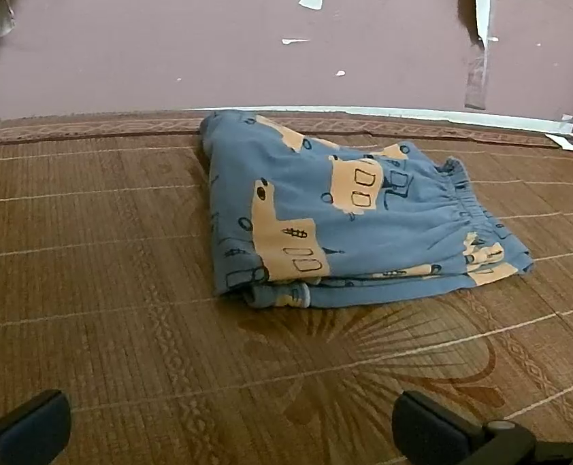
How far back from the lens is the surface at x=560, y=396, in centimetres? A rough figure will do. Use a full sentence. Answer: The surface at x=560, y=396 appears at a camera distance of 25 centimetres.
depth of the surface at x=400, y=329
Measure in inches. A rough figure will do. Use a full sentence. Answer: In camera coordinates, the surface at x=400, y=329 has a depth of 11 inches.
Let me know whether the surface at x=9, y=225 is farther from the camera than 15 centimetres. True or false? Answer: True
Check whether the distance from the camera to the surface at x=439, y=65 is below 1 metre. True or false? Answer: True
